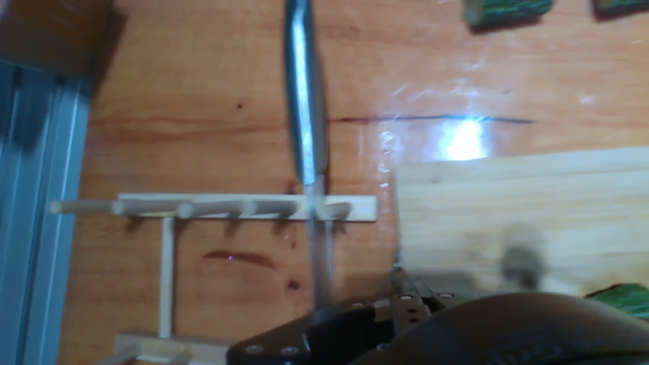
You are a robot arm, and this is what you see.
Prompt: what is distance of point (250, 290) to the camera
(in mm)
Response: approx. 376 millimetres

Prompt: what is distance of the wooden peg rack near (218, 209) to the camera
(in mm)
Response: approx. 307 millimetres

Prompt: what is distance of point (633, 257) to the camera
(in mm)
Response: approx. 314 millimetres

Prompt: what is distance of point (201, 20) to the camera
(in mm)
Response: approx. 399 millimetres

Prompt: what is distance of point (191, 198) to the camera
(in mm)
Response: approx. 381 millimetres

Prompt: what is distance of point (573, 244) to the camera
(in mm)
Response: approx. 321 millimetres

